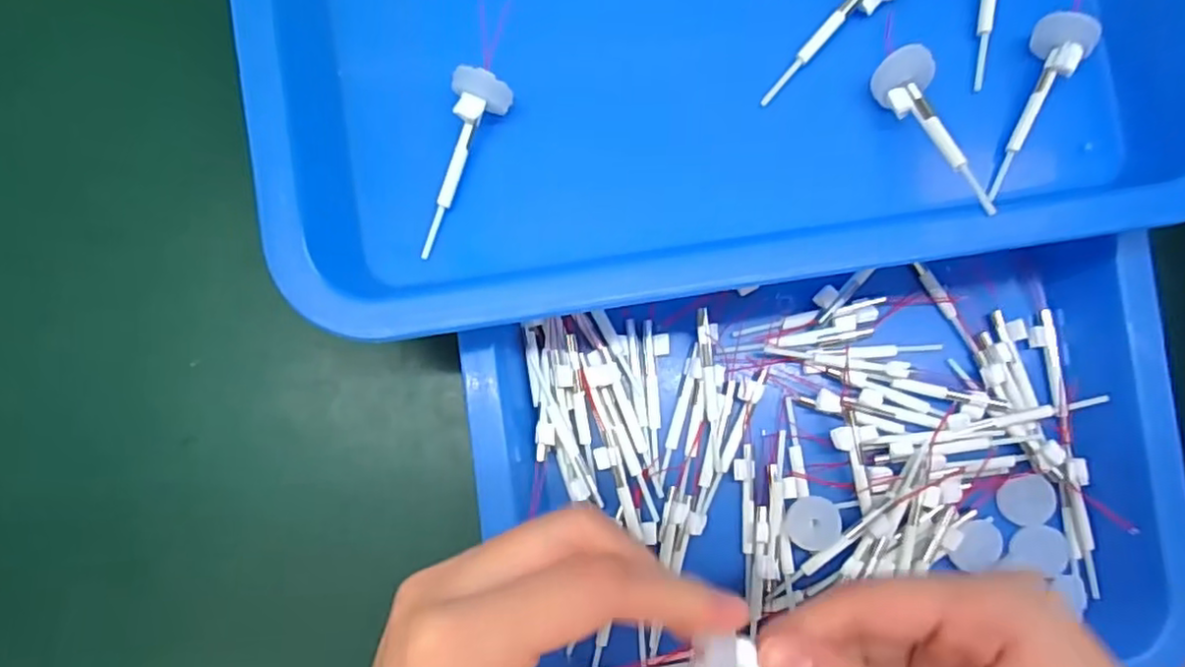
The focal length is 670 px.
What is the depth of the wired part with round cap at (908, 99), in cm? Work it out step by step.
Endpoints: (916, 43), (988, 215)
Physical span ≈ 6.4 cm
Span in pixels = √((988 - 916)² + (215 - 43)²) = 186 px
Distance = focal length × physical span / span in pixels = 670 × 6.4 / 186 = 23.1 cm
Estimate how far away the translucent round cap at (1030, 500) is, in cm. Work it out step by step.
Endpoints: (996, 500), (1057, 500)
Physical span ≈ 2.5 cm
Span in pixels = 1057 - 996 = 61 px
Distance = focal length × physical span / span in pixels = 670 × 2.5 / 61 = 27.5 cm
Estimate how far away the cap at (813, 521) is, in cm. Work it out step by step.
Endpoints: (783, 525), (843, 526)
Physical span ≈ 2.4 cm
Span in pixels = √((843 - 783)² + (526 - 525)²) = 60 px
Distance = focal length × physical span / span in pixels = 670 × 2.4 / 60 = 26.8 cm
